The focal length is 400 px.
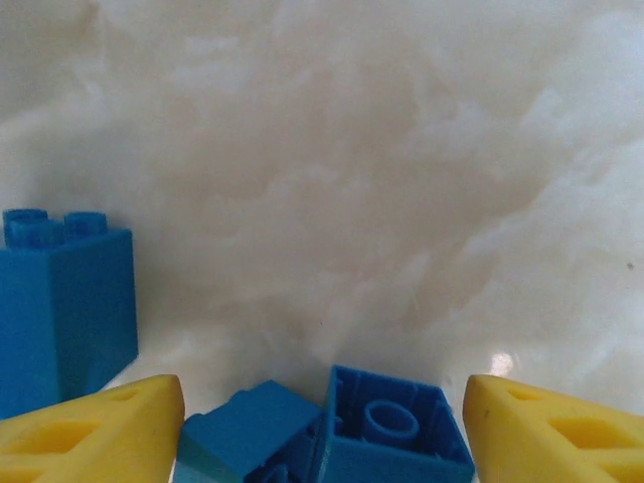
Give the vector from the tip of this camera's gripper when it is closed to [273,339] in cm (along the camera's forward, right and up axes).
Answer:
(1.8, -1.4, 0.9)

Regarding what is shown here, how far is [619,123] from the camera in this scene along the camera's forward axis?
0.096m

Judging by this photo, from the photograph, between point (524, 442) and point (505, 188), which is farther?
point (505, 188)

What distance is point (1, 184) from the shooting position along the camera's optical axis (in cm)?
10.7

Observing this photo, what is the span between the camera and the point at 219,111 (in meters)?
0.101

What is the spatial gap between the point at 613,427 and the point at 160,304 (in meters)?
0.106

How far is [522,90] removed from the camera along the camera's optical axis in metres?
0.096

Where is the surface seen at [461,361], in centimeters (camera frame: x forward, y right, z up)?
(11.0, 3.9, -3.2)

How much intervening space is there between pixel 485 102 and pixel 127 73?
0.296 feet

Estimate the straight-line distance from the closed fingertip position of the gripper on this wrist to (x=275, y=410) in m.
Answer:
0.016

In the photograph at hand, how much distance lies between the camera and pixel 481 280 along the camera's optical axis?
0.105 metres

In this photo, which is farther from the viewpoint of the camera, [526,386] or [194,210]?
[194,210]

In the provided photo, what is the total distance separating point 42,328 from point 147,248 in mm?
34

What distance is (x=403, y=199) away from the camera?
0.102 metres

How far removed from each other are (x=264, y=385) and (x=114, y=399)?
0.042 m

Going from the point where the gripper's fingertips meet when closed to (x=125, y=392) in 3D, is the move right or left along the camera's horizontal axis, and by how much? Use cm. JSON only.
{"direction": "left", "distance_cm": 4.1}

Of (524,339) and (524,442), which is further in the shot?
(524,339)

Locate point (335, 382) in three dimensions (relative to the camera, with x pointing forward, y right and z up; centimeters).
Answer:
(10.3, 0.3, -3.6)

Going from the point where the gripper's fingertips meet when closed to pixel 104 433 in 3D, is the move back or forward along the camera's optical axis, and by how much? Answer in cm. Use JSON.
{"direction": "back", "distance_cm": 2.9}

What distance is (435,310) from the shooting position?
0.107 m

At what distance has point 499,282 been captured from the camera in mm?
105

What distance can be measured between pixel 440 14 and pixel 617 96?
0.155 feet

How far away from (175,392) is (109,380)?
0.024 meters

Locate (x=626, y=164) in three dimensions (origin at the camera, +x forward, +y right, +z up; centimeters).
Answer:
(9.8, 7.6, 2.0)

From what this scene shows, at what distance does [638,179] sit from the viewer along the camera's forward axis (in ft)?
0.322
